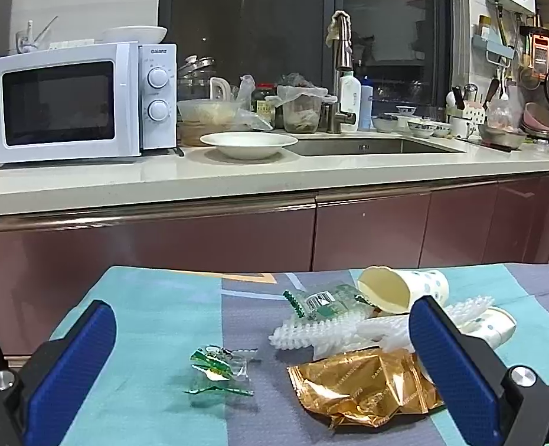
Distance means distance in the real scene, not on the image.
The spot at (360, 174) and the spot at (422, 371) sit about 21 in from each other.
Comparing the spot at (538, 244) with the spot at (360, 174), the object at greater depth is the spot at (538, 244).
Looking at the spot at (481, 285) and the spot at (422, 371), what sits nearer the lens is the spot at (422, 371).
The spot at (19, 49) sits 27 in from the camera.
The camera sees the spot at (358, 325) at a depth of 12 in.
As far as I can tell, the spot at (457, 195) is 36 in from the camera.
